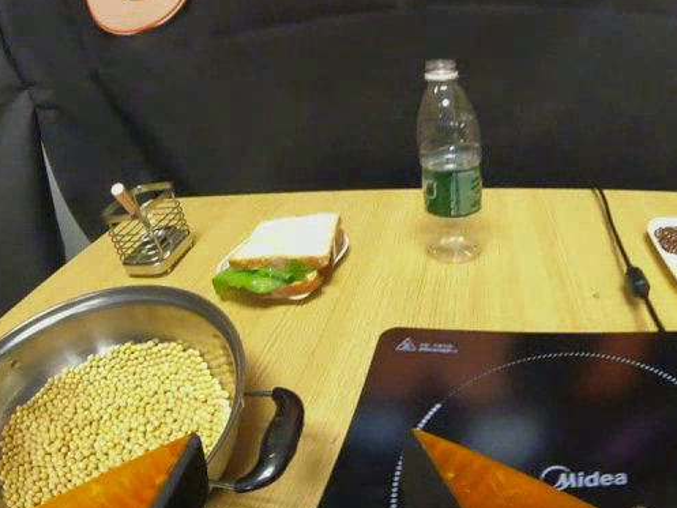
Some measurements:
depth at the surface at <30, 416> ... 28.0 cm
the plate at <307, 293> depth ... 43.5 cm
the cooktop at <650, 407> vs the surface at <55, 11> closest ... the cooktop at <650, 407>
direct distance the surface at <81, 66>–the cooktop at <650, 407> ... 104.0 cm
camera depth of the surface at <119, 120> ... 80.4 cm
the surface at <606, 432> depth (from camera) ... 19.8 cm
